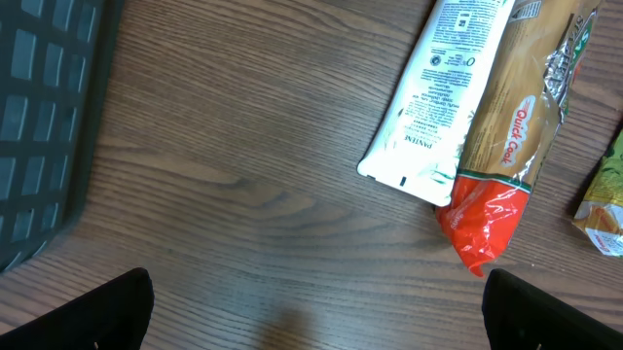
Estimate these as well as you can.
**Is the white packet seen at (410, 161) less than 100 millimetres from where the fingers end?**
no

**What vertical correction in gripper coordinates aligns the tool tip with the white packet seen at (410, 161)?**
down: 26 millimetres

